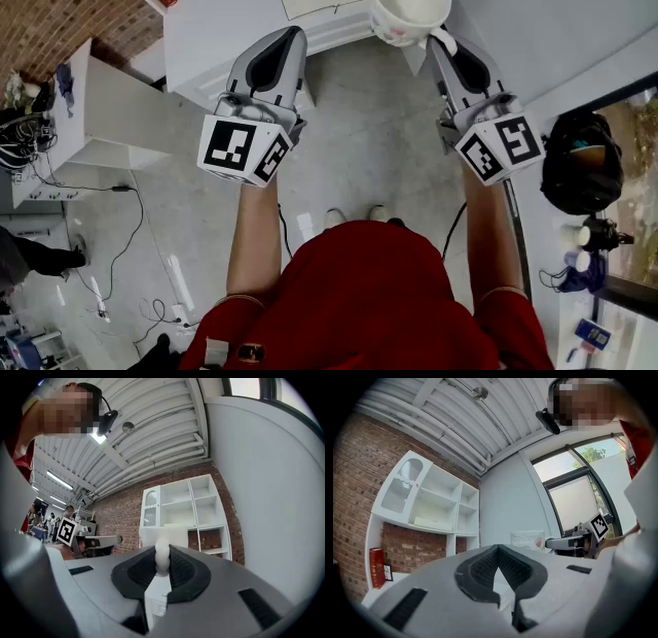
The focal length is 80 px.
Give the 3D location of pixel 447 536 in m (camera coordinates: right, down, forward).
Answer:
(-0.542, 0.328, 0.749)

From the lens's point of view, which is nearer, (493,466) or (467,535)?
(467,535)

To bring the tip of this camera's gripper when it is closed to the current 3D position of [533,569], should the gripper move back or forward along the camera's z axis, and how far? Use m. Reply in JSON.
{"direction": "back", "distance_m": 0.065}

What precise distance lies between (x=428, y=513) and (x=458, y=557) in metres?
0.926

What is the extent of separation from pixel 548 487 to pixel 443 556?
1.766m

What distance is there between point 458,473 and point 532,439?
5.228 feet

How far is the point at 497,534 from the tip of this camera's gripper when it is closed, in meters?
1.050

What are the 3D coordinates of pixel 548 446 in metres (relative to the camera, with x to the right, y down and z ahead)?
(1.053, -1.229, 1.110)

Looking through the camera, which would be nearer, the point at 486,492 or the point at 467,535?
the point at 467,535

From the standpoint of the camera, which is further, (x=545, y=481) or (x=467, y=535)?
(x=545, y=481)

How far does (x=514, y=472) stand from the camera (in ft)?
4.162

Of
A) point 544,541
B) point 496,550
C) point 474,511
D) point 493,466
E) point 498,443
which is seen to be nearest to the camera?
point 496,550

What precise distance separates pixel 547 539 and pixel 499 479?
1.395m

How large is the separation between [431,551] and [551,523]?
1.348 meters

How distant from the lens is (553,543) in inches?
6.62

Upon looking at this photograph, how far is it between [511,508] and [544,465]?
1.122 meters

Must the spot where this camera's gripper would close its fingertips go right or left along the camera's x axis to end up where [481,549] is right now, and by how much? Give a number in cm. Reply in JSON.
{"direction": "left", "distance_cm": 2.7}

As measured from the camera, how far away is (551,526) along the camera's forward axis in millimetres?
703

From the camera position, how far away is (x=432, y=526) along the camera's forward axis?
50.9 centimetres

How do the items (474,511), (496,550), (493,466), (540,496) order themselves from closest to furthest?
(496,550) → (540,496) → (474,511) → (493,466)

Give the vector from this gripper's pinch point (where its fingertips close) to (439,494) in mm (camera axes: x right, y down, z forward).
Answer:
(-552, -173, 521)

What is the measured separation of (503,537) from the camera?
103.5cm

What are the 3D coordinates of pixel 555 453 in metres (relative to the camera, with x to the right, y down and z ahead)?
(1.232, -1.129, 1.141)

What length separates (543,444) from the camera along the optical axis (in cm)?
109.8

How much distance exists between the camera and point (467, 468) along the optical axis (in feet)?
4.910

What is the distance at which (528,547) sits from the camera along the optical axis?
0.157 metres

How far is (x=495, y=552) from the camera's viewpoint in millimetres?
95
